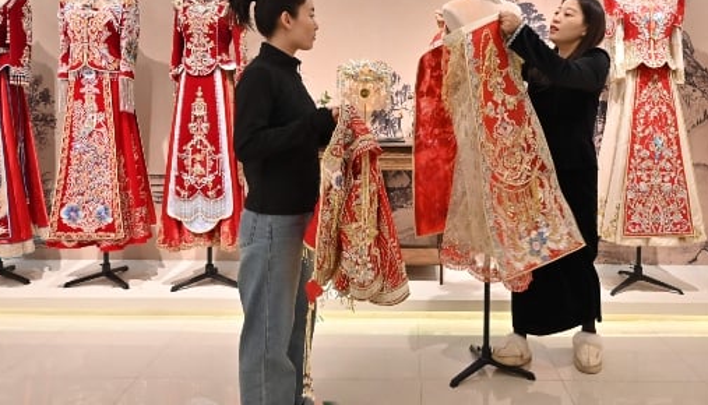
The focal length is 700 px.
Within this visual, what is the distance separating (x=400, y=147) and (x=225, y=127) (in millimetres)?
1020

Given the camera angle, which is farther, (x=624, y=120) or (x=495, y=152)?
(x=624, y=120)

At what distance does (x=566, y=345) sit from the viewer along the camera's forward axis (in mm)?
3346

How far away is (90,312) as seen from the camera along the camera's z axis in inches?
156

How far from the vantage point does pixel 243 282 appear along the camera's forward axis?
2.15 m

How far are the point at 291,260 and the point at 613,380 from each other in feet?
5.31

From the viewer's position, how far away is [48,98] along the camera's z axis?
4.80m

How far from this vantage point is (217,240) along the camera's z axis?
4.22 m

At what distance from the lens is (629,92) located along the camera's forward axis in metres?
3.86

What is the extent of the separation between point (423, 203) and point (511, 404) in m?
0.87

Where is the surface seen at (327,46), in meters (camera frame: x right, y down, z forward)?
(-0.17, -1.02, 4.60)

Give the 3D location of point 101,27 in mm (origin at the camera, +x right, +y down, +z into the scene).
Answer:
(-1422, -990, 4035)

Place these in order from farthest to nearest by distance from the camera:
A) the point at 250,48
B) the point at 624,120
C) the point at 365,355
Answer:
the point at 250,48 → the point at 624,120 → the point at 365,355

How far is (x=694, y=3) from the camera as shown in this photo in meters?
4.36

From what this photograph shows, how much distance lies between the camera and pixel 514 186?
8.66ft

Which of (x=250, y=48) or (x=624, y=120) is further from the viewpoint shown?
(x=250, y=48)

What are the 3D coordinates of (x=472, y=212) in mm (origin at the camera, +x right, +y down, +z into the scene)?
(456, 40, 2647)

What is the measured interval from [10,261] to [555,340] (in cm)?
354

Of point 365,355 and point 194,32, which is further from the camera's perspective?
point 194,32

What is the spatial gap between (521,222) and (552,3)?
93.1 inches

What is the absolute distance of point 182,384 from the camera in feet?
9.66

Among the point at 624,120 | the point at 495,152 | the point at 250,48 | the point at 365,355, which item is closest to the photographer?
the point at 495,152

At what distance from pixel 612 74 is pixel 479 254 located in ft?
6.01
